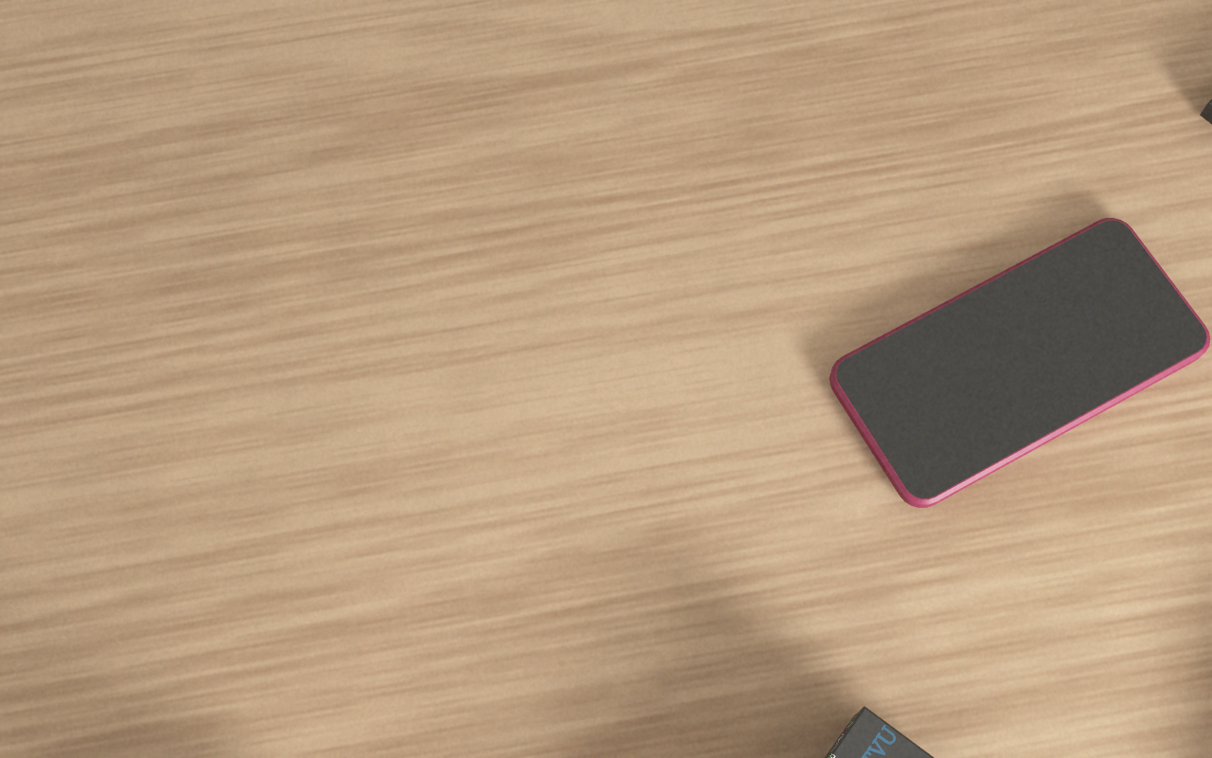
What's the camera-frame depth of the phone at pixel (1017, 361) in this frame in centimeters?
approximately 55.6 cm
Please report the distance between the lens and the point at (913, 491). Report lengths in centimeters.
approximately 53.9 cm
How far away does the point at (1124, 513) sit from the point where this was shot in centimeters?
approximately 54.1 cm
